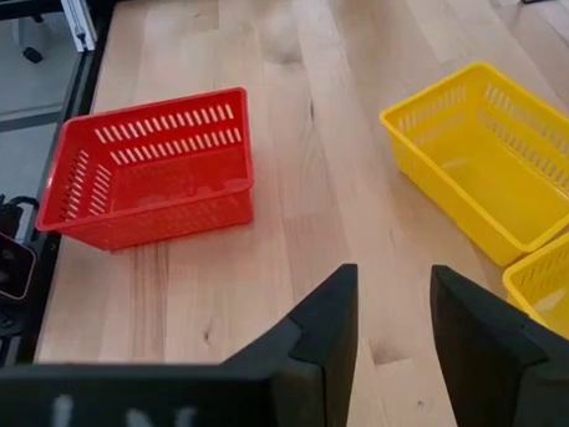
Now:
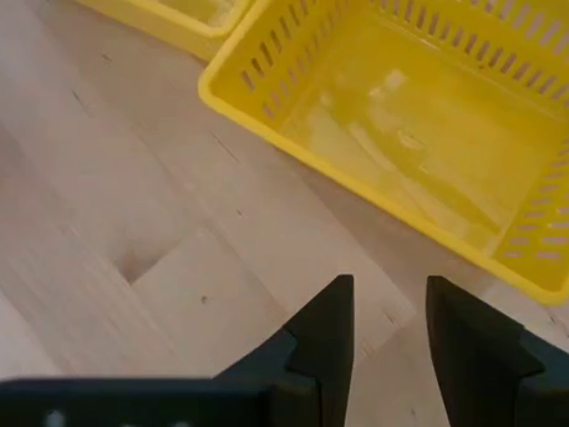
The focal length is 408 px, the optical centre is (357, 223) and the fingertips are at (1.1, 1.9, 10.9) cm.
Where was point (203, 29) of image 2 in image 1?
[518, 245]
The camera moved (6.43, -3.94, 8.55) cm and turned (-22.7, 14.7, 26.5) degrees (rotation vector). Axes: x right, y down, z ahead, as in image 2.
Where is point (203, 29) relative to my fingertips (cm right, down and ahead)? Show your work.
In image 1: (518, 245)
Lens distortion: small
Corrected for the turn = (518, 245) rotated by (22.7, -14.7, -26.5) degrees = (372, 32)
Disparity in x = 372 - 203 = 169 px
Pixels from centre = 372 - 357 = 15 px
Depth = (focal length · move right - pixels from centre · move ahead) / disparity = (408 · 6.43 - 15 · 8.55) / 169 = (2623.44 - 128.25) / 169 = 2495.19 / 169 = 14.8 cm
Right of the camera = (x - centre x) · depth / focal length = (203 - 357) · 14.8 / 408 = -5.6 cm
Down from the camera = (y - centre y) · depth / focal length = (29 - 223) · 14.8 / 408 = -7.0 cm
Offset = (right, down, depth) - fingertips = (-5.6, -7.0, 14.8) - (1.1, 1.9, 10.9) = (-6.7, -8.9, 3.9) cm
Between the fingers? no
